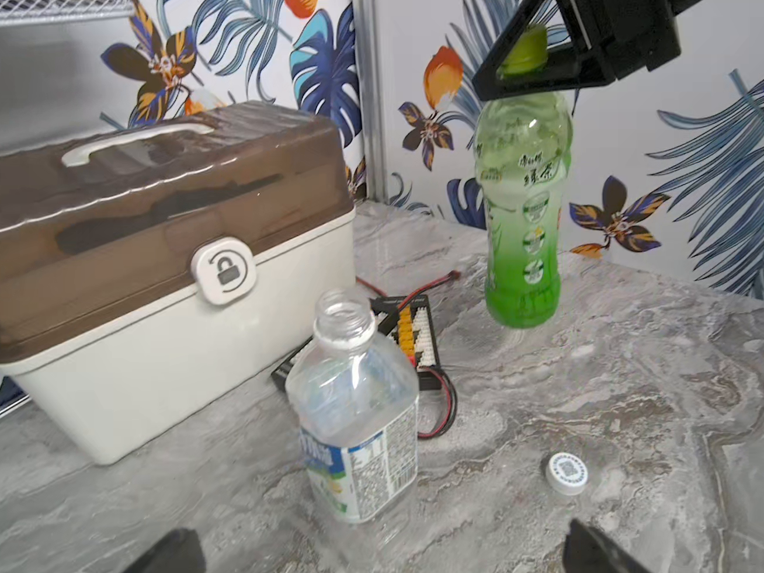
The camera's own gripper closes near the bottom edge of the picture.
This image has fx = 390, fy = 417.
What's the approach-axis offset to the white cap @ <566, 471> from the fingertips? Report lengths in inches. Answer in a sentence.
The axial distance from the jaws to the white cap @ <566, 471> is 7 in.
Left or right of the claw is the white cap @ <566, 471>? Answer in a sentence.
The side of the gripper that the white cap @ <566, 471> is on is the right.
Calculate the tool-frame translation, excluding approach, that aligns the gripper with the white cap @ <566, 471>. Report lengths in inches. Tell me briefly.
Go 6 in to the right and 6 in down.
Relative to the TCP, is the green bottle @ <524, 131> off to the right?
yes
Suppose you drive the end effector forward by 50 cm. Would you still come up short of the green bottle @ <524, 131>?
no
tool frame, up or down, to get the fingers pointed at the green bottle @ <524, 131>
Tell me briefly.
It's up in the gripper's frame.
